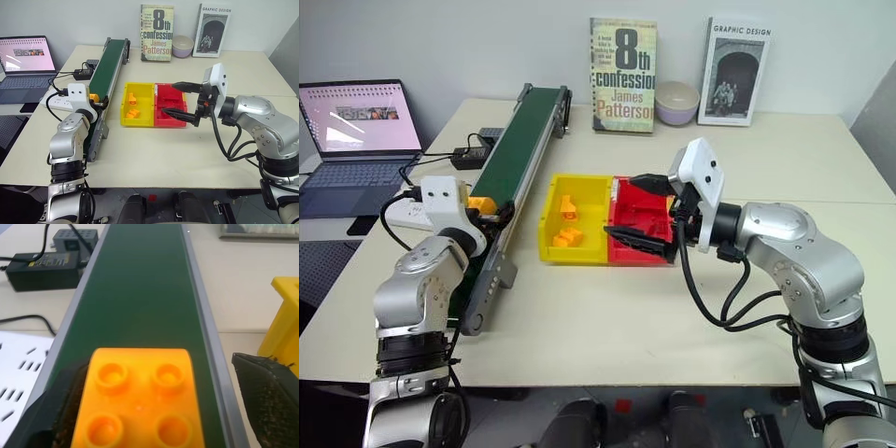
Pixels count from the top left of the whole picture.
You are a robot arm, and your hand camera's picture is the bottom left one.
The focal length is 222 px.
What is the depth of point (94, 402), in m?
0.068
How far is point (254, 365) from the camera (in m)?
0.082
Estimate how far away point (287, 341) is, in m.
0.161
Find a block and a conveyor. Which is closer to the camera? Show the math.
Block: pixel (139, 413), depth: about 6.5 cm
Conveyor: pixel (139, 289), depth: about 16.5 cm
Compare the depths: 6.5 < 16.5
Closer: block
